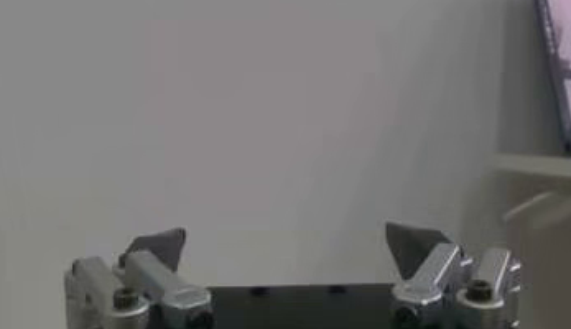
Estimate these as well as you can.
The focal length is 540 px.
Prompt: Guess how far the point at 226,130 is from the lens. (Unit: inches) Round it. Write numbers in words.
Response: twenty-five inches

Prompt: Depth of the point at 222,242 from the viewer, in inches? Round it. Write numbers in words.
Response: twenty-five inches

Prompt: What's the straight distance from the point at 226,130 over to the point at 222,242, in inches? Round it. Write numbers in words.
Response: five inches

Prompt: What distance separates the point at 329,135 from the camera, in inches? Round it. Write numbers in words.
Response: twenty-six inches

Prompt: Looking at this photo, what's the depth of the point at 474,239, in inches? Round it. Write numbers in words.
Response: twenty-eight inches

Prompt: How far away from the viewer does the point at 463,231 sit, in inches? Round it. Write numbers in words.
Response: twenty-eight inches

